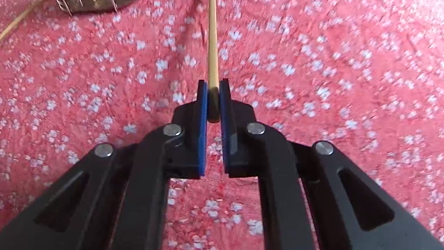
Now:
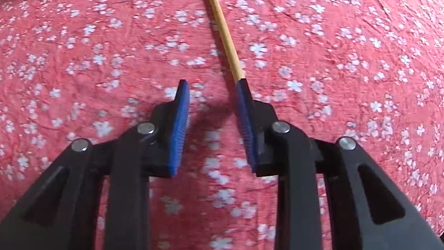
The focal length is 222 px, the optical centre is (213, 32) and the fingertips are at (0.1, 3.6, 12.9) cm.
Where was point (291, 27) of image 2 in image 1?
[347, 73]
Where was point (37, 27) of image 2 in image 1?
[96, 54]
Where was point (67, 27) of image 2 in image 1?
[134, 60]
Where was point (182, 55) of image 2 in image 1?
[261, 98]
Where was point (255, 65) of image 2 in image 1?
[322, 107]
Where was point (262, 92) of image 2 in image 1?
[328, 130]
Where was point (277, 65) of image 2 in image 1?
[338, 107]
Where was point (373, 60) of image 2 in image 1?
[408, 100]
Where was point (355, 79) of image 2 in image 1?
[395, 117]
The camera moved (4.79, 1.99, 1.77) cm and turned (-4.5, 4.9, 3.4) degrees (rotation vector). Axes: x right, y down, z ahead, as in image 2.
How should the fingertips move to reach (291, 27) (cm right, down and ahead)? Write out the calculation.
Match in image 1: (347, 73)
Lens distortion: too large to triangulate
Estimated depth ~ 17.1 cm
Right of the camera ~ 6.3 cm
Down from the camera ~ -0.4 cm
Offset = (right, down, depth) - fingertips = (6.3, -0.4, 17.1) - (0.1, 3.6, 12.9) = (6.2, -4.0, 4.2) cm
Between the fingers? no
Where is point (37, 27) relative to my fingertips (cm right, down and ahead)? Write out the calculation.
Match in image 1: (96, 54)
Lens distortion: too large to triangulate
Estimated depth ~ 17.9 cm
Right of the camera ~ -18.5 cm
Down from the camera ~ -0.5 cm
Offset = (right, down, depth) - fingertips = (-18.5, -0.5, 17.9) - (0.1, 3.6, 12.9) = (-18.6, -4.1, 5.0) cm
Between the fingers? no
